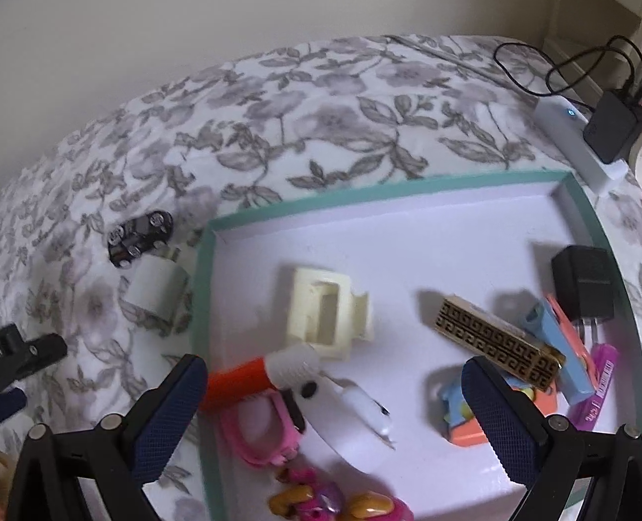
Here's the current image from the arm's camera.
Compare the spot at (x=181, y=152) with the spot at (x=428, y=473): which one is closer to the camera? spot at (x=428, y=473)
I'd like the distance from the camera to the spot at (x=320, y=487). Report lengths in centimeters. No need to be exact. 13
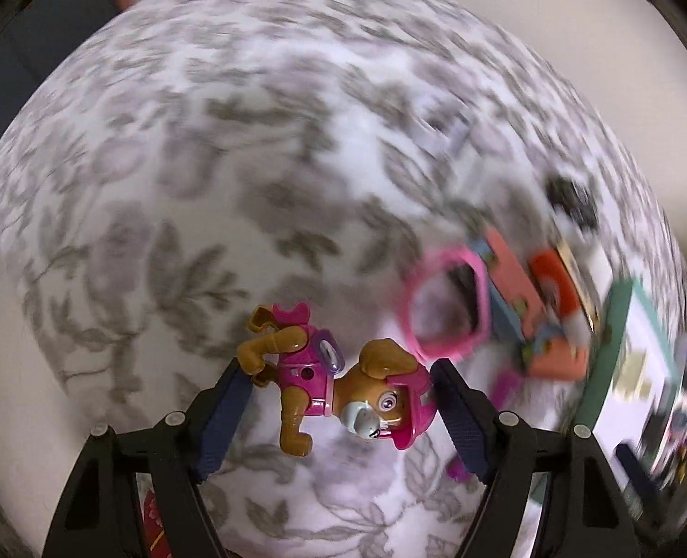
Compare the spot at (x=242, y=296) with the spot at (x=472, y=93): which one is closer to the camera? spot at (x=242, y=296)
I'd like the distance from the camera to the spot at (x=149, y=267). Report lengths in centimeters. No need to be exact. 15
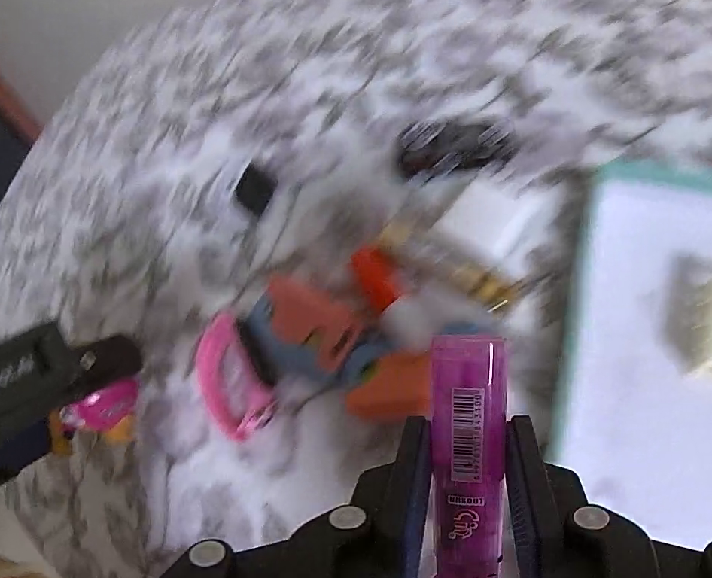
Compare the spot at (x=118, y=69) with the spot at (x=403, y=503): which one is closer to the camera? spot at (x=403, y=503)
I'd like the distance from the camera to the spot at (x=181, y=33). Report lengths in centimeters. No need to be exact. 56
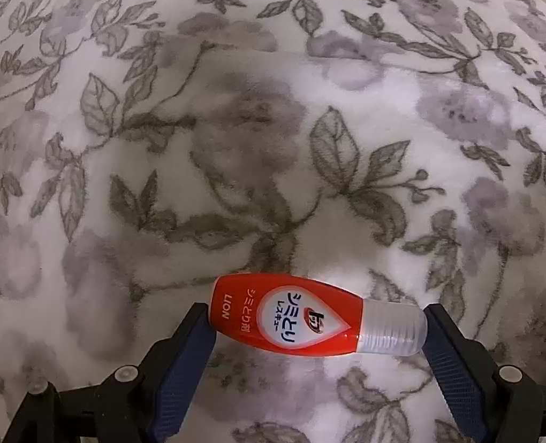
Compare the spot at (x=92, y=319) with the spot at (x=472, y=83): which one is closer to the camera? spot at (x=92, y=319)
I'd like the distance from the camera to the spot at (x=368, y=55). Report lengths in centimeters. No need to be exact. 18
